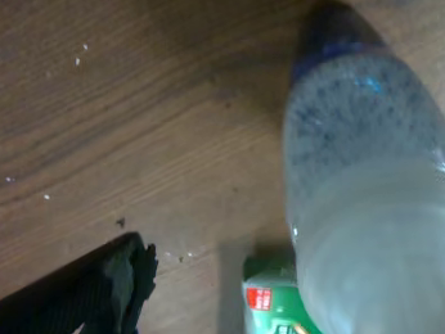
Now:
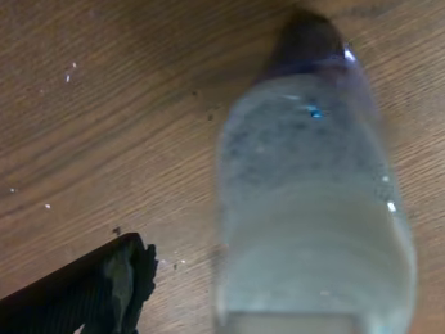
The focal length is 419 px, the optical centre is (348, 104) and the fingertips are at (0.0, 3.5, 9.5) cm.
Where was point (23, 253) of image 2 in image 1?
[16, 247]
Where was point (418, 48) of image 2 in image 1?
[440, 39]
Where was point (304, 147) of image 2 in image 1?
[375, 124]
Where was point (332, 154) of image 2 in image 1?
[402, 132]
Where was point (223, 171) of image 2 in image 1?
[290, 149]
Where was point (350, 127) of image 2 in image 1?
[419, 105]
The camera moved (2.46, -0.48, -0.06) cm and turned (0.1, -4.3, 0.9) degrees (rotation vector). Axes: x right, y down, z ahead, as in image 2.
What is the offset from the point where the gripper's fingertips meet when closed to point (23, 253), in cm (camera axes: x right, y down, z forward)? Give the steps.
Match in image 1: (16, 247)
Lens distortion: small
With the camera's turn undone = (16, 247) rotated by (-0.1, 4.3, -0.9) degrees = (66, 245)
Shift in x = 66 - 23 = 43 px
Pixels from centre = 66 - 348 = -282 px
Depth = (focal length * move right - pixels from centre * move ahead) / shift = (419 * 2.46 - (-282) * (-0.06)) / 43 = (1030.74 - 16.92) / 43 = 1013.82 / 43 = 23.6 cm
Right of the camera ≈ -18.6 cm
Down from the camera ≈ 8.5 cm
Offset = (right, down, depth) - fingertips = (-18.6, 8.5, 23.6) - (0.0, 3.5, 9.5) = (-18.6, 5.0, 14.1) cm
Between the fingers? no
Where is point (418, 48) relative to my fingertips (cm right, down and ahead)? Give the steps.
Match in image 1: (440, 39)
Lens distortion: small
With the camera's turn undone = (440, 39) rotated by (-0.1, 4.3, -0.9) degrees = (472, 37)
Shift in x = 472 - 418 = 54 px
Pixels from centre = 472 - 348 = 124 px
Depth = (focal length * move right - pixels from centre * move ahead) / shift = (419 * 2.46 - 124 * (-0.06)) / 54 = (1030.74 - (-7.44)) / 54 = 1038.18 / 54 = 19.2 cm
Right of the camera = (x - centre x) * depth / focal length = (418 - 348) * 19.2 / 419 = 3.2 cm
Down from the camera = (y - centre y) * depth / focal length = (48 - 104) * 19.2 / 419 = -2.6 cm
Offset = (right, down, depth) - fingertips = (3.2, -2.6, 19.2) - (0.0, 3.5, 9.5) = (3.2, -6.1, 9.7) cm
Between the fingers? no
